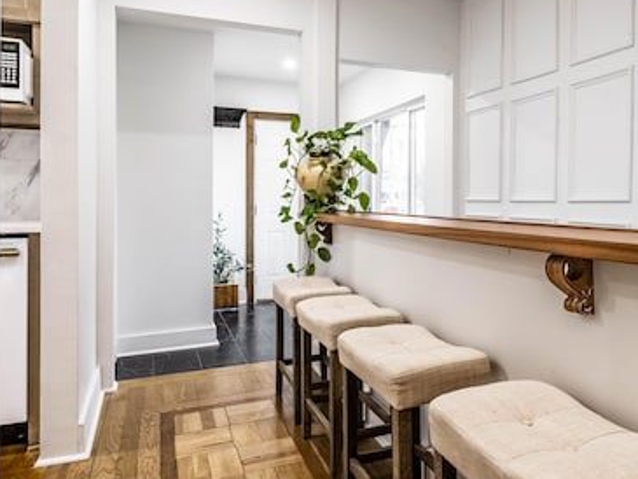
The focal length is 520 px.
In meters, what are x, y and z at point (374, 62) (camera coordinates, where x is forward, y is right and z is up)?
(3.64, 0.41, 1.27)

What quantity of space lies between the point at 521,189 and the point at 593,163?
2.09 feet

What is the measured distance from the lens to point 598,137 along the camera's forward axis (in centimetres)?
267

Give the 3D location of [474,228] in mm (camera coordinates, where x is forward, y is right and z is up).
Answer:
(1461, 453, 34)

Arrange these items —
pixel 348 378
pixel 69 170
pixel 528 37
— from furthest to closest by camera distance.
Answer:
1. pixel 528 37
2. pixel 69 170
3. pixel 348 378

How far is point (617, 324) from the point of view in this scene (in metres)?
1.06

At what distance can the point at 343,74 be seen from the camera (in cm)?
607

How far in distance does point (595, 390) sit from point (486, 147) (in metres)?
2.80

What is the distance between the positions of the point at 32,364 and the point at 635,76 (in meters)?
3.16

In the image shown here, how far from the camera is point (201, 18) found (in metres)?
3.27

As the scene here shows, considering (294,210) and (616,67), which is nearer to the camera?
(616,67)

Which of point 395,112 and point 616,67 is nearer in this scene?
point 616,67

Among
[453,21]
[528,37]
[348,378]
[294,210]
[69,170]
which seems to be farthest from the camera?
[294,210]

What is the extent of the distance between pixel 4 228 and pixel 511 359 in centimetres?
215

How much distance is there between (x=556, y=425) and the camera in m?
1.00

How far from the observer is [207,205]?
13.7 feet

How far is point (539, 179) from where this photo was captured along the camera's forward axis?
315cm

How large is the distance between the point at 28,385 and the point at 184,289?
1.62 meters

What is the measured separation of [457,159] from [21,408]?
3087mm

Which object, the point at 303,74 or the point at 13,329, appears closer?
the point at 13,329

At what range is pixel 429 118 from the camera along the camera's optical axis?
14.7 ft

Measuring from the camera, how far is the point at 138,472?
2.30m

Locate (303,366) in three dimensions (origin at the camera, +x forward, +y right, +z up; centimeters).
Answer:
(248, -6, -58)
